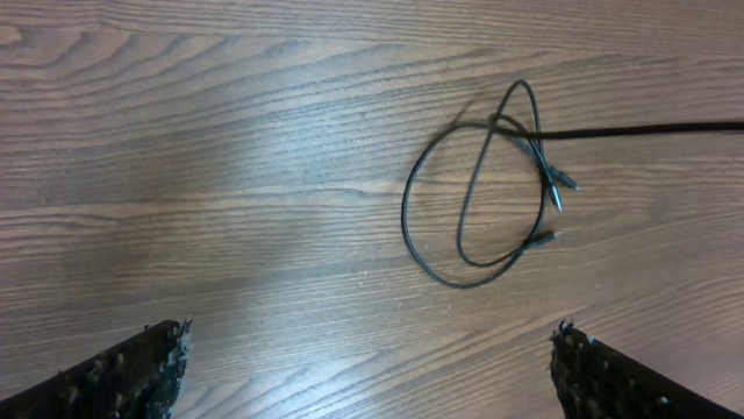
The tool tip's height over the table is 239 mm.
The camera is 325 mm above the table.
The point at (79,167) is 0 mm above the table.
